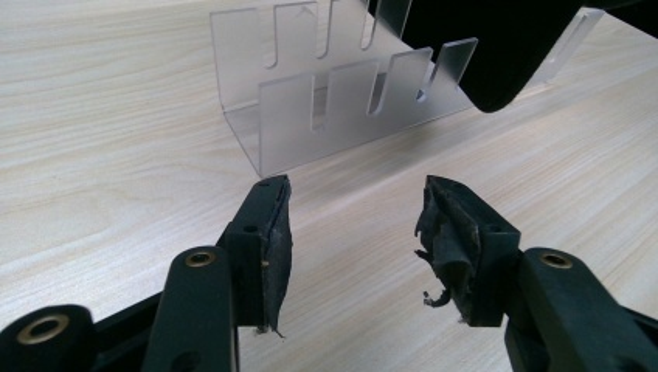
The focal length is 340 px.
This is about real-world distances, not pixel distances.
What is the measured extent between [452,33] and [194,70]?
0.190 m

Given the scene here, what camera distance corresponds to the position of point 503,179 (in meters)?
0.237

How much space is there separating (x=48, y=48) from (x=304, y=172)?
220 mm

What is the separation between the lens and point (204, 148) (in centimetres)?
21.4

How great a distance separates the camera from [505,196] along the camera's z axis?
0.227 meters

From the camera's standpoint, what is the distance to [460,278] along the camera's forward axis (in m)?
0.082

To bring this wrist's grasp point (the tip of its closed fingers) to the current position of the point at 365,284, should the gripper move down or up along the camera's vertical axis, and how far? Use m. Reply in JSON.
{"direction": "down", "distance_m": 0.043}

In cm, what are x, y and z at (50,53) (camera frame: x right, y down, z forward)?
(-20.7, -9.9, 24.8)

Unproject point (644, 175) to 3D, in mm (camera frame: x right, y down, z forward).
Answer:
(247, -8, 261)

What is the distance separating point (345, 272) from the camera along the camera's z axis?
0.580ft

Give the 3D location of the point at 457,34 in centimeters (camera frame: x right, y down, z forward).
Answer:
(8.3, -9.8, 21.7)

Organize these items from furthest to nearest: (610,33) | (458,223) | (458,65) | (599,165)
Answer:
(610,33), (599,165), (458,65), (458,223)

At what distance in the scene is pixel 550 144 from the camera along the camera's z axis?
0.268 meters

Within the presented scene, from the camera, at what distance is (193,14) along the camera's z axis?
308mm

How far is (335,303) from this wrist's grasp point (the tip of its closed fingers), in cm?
7.3

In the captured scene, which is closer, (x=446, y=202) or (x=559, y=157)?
(x=446, y=202)

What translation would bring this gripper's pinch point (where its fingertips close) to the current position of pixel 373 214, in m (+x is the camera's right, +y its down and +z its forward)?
(0.017, 0.010, 0.088)

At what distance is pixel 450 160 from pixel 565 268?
18.2cm

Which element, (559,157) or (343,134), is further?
(559,157)

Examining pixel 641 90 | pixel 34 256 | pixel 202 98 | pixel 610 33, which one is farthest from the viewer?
pixel 610 33

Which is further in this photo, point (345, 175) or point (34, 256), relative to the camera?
point (345, 175)

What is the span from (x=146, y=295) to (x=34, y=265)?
5.4 cm

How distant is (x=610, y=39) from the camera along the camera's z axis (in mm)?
414

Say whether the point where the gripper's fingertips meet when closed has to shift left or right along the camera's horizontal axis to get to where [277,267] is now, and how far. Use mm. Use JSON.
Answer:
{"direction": "left", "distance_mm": 22}

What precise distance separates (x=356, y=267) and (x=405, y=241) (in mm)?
35

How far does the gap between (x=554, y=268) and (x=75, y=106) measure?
0.888ft

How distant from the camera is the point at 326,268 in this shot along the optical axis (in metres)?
0.177
